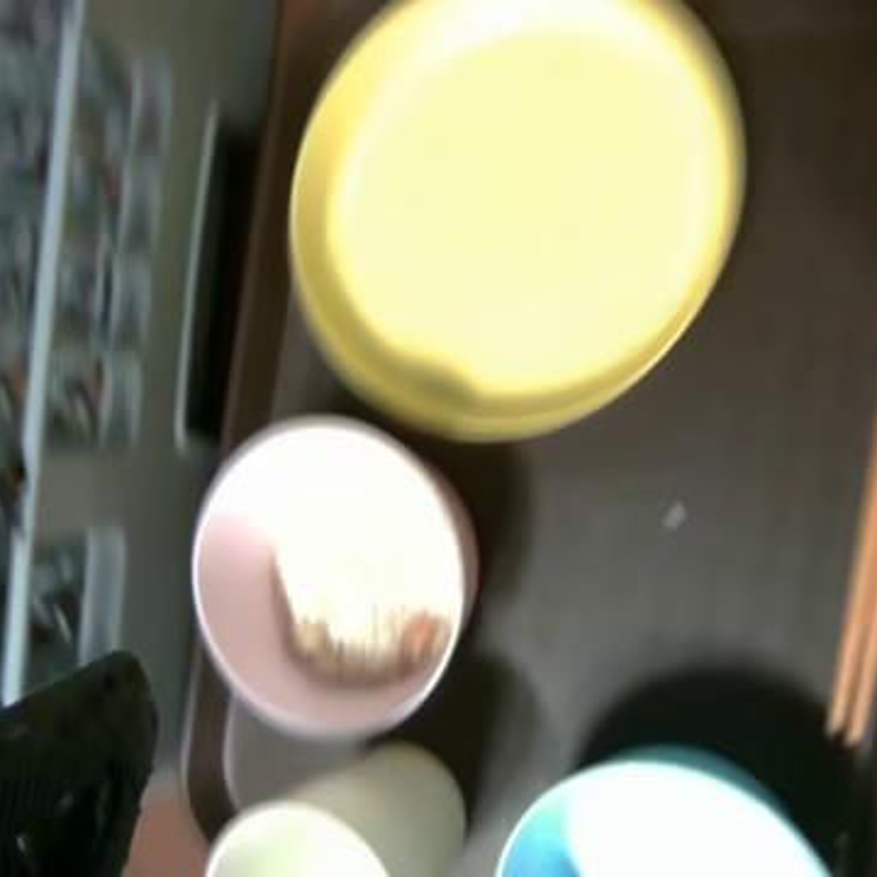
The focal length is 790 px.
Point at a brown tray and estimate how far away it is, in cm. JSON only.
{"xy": [654, 634], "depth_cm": 31.0}
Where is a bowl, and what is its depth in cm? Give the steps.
Location: (322, 478)
Edge pixels: (270, 723), (384, 438)
Span in the image = √((384 − 270)² + (723 − 438)²) = 307 px
True span ≈ 12.3 cm
Distance from the camera = focal length × true span / span in the image = 790 × 12.3 / 307 = 31.7 cm
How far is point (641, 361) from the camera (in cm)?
30.3
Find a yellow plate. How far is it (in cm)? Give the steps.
Location: (517, 174)
Edge pixels: (291, 220), (736, 220)
Span in the image = 736 − 291 = 445 px
True span ≈ 18.5 cm
Distance from the camera = focal length × true span / span in the image = 790 × 18.5 / 445 = 32.8 cm
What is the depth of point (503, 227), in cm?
33.0
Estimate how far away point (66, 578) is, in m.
0.302
